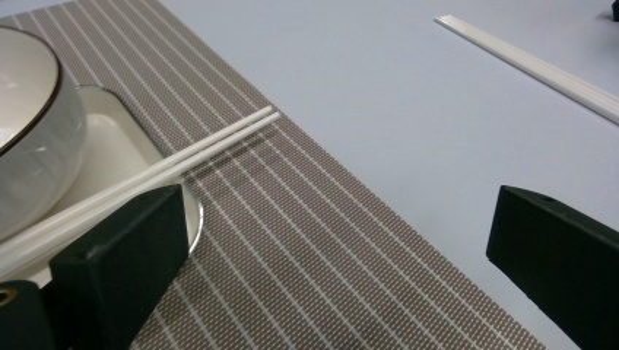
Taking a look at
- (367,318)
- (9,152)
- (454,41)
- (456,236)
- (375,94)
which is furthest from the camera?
(454,41)

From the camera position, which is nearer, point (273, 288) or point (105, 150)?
point (273, 288)

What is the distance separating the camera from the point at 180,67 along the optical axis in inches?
9.80

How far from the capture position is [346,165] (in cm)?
20.3

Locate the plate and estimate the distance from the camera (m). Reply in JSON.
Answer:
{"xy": [118, 145], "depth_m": 0.195}

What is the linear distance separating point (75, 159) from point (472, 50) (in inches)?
12.52

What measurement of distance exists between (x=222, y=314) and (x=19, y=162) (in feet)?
0.327

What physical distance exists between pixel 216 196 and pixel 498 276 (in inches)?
6.27

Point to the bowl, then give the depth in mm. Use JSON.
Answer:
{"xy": [29, 137], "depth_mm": 116}

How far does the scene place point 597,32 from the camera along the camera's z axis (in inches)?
12.88

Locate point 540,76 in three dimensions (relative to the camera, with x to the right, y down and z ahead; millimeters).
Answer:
(198, -85, 269)

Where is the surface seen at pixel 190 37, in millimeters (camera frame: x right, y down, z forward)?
(-104, -121, 276)

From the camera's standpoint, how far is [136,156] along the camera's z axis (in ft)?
0.619

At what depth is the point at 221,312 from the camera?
0.145 m

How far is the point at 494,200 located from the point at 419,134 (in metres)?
0.064

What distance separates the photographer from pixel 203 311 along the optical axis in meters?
0.145

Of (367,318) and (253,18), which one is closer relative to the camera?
(367,318)

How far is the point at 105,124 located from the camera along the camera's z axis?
0.670ft

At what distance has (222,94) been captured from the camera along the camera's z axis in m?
0.234
